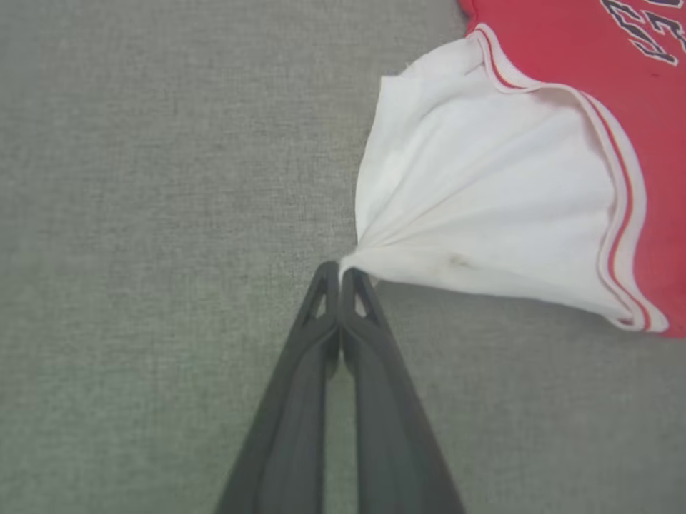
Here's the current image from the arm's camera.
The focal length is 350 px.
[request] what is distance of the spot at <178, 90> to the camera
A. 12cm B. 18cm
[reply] B
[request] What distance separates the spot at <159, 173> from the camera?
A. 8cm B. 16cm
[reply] B
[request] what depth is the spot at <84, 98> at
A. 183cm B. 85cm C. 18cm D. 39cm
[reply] C
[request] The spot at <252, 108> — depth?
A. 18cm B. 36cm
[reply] A
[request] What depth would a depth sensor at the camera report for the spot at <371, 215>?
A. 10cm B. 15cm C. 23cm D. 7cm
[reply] B
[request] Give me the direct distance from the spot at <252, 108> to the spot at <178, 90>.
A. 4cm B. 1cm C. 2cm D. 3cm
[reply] A
